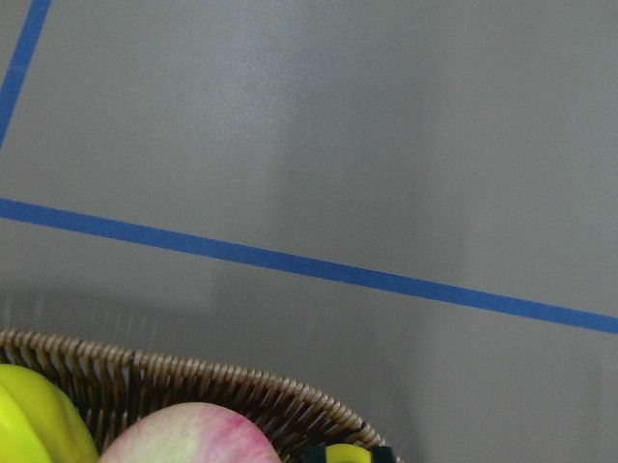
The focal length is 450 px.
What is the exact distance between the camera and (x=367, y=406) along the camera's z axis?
0.811 feet

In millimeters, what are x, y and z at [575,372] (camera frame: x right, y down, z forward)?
(161, 87, 269)

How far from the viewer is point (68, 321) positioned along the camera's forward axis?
0.761 ft

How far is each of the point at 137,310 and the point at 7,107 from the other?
135 millimetres

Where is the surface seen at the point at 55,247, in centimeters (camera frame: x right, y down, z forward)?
(-13.5, 0.9, 23.7)

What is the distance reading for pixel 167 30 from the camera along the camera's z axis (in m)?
0.267

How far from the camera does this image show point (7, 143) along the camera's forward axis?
0.243m

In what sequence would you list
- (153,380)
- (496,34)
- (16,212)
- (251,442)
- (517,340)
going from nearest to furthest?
(251,442) → (153,380) → (16,212) → (517,340) → (496,34)

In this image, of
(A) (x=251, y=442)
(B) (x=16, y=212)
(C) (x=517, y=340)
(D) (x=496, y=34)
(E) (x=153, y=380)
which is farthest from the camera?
(D) (x=496, y=34)

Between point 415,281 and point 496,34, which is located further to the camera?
point 496,34

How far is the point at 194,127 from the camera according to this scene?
10.21 inches

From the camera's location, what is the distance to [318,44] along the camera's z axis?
28.0cm

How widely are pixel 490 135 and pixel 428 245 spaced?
0.280 feet

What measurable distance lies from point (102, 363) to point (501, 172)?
24.9 cm

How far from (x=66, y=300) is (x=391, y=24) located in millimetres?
256

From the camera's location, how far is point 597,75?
0.307 metres

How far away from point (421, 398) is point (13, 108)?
281 millimetres

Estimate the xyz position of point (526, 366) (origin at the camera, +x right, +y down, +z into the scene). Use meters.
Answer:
(0.130, 0.081, 0.265)

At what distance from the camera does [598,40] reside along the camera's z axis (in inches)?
12.30

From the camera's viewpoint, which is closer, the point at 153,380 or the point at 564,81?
the point at 153,380

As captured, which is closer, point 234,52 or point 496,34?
point 234,52

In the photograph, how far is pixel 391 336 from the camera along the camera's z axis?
0.840ft

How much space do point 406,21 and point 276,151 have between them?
126 mm
